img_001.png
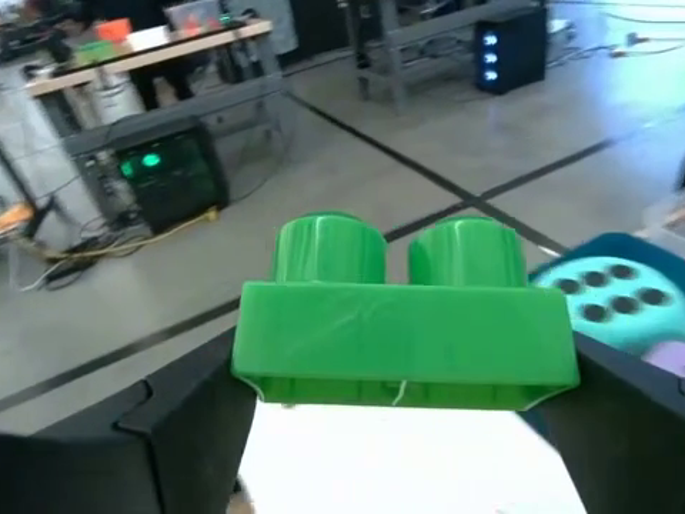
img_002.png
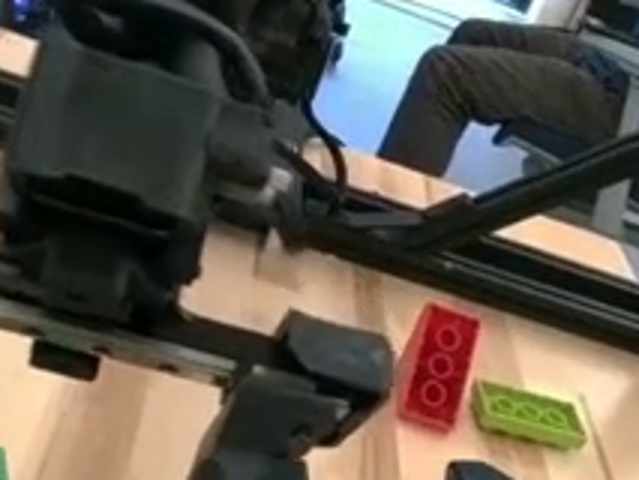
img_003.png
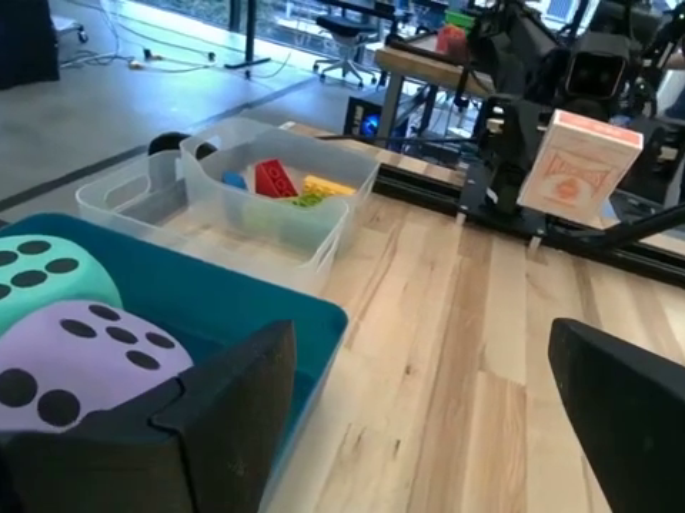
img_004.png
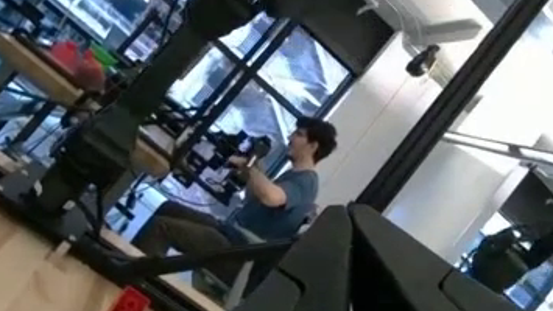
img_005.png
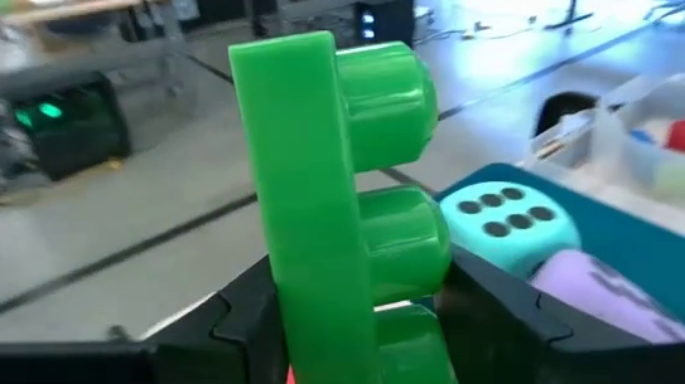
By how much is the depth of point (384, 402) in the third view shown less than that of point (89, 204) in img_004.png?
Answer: 1.2 ft
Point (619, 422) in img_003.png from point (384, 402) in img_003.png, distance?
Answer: 0.9 ft
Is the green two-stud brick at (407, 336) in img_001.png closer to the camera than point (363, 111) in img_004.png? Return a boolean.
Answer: True
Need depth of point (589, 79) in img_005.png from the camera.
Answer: 9.4 ft
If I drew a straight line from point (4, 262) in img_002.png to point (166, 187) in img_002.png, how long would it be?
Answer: 0.2 ft
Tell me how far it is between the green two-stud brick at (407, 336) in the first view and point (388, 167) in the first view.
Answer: 8.9 ft
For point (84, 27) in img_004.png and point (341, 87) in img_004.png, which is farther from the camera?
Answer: Point (341, 87) in img_004.png
